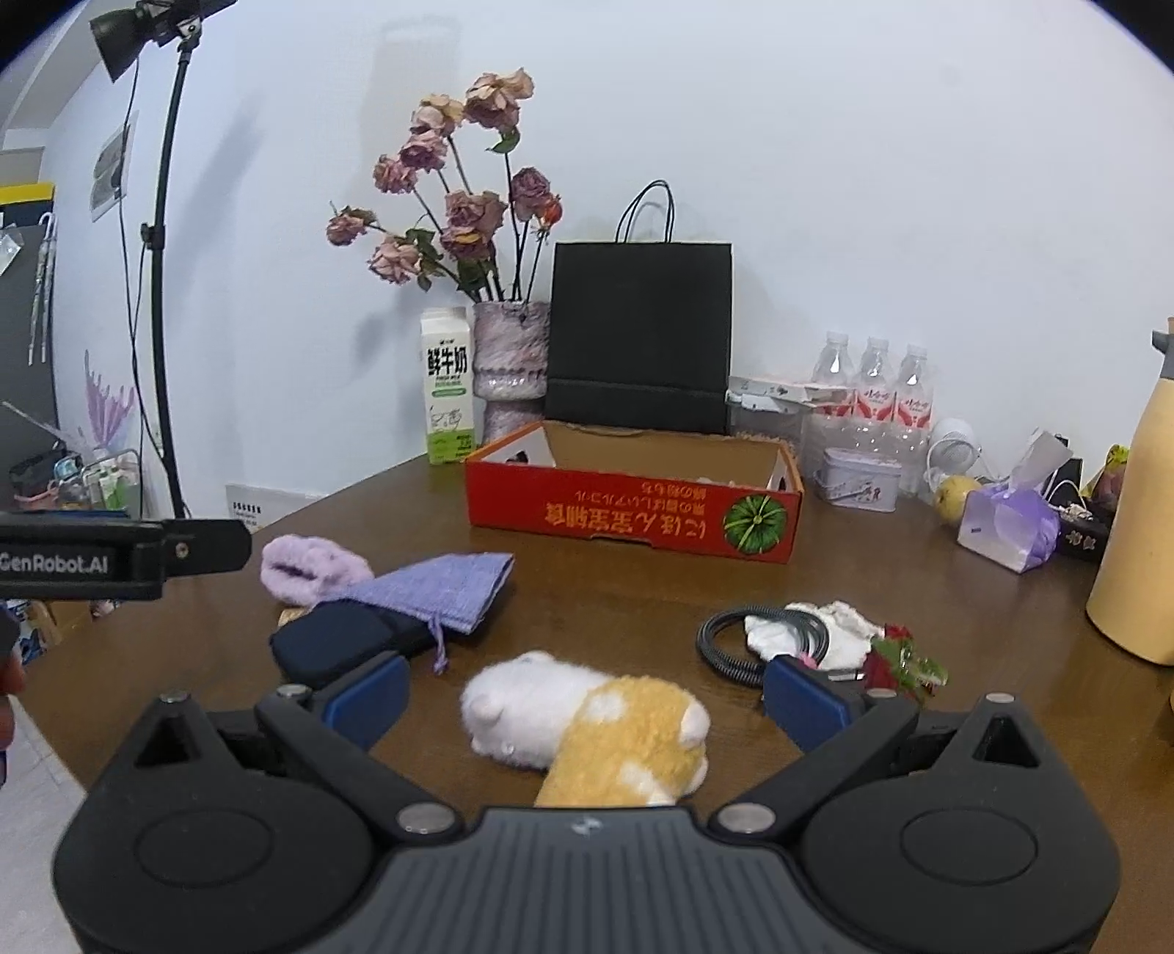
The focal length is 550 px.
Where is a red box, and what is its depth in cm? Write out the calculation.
Location: (670, 492)
Endpoints: (464, 464), (800, 505)
Apparent span = sqrt((800 - 464)**2 + (505 - 464)**2) = 338 px
True span ~ 32.2 cm
Distance = focal length * true span / apparent span = 550 * 32.2 / 338 = 52.4 cm
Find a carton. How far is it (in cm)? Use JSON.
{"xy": [446, 343], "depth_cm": 73.5}
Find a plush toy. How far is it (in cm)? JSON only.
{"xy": [633, 743], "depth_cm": 20.5}
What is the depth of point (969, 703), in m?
0.285
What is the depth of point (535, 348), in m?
0.750
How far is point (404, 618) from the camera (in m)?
0.331
